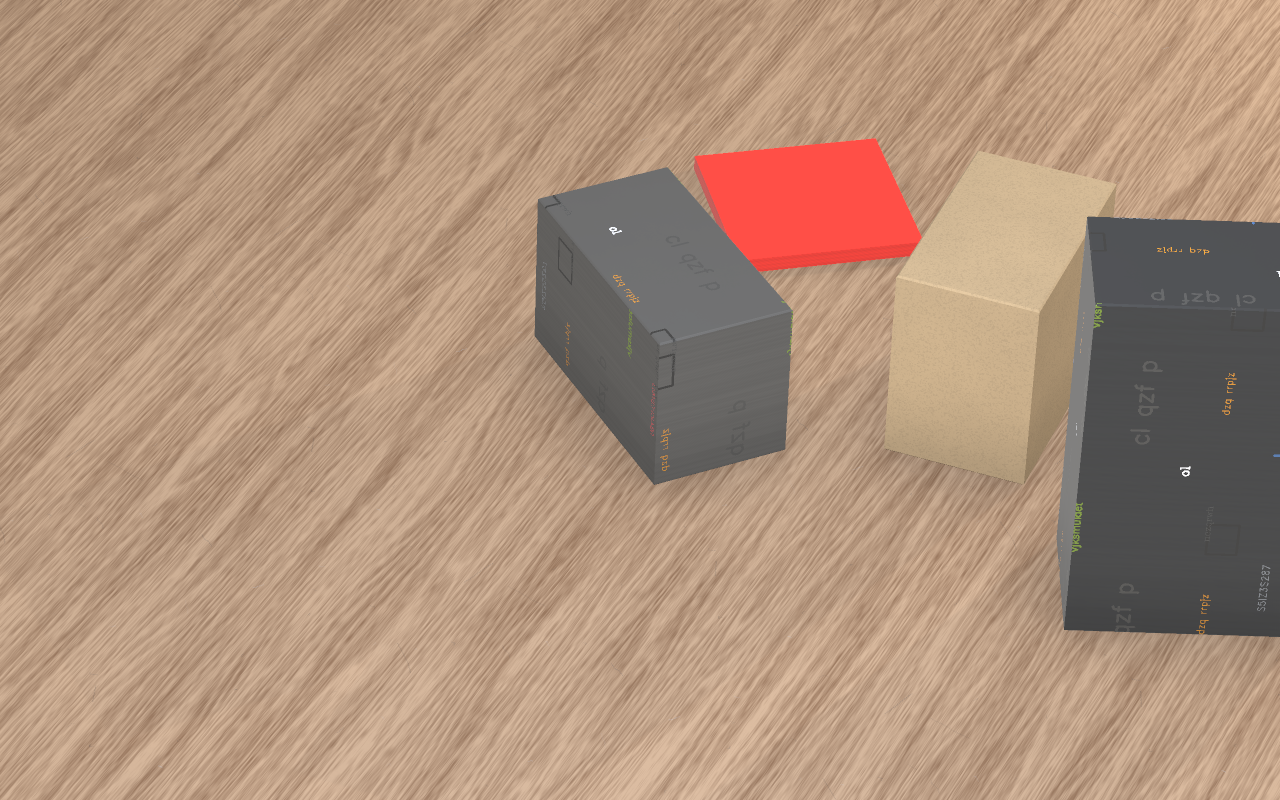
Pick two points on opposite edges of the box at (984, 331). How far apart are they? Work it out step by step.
Real size ~ 14.2 cm
Opposite edges: (953, 466), (1024, 162)
Size in pixels = sqrt((1024 - 953)**2 + (466 - 162)**2) = 312 px
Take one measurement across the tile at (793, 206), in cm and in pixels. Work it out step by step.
Real size ~ 9.1 cm
Opposite edges: (713, 215), (902, 196)
Size in pixels = sqrt((902 - 713)**2 + (215 - 196)**2) = 190 px
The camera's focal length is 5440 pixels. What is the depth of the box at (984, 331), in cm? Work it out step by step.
Depth = focal length * real size / size in pixels = 5440 * 14.2 / 312 = 247.6 cm
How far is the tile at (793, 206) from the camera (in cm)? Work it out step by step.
Depth = focal length * real size / size in pixels = 5440 * 9.1 / 190 = 260.5 cm
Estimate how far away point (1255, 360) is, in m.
2.235
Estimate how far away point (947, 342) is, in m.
2.375
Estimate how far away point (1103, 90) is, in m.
2.666
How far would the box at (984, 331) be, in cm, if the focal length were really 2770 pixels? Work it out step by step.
Depth = focal length * real size / size in pixels = 2770 * 14.2 / 312 = 126.1 cm
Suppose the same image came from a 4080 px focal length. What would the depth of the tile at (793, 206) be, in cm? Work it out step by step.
Depth = focal length * real size / size in pixels = 4080 * 9.1 / 190 = 195.4 cm
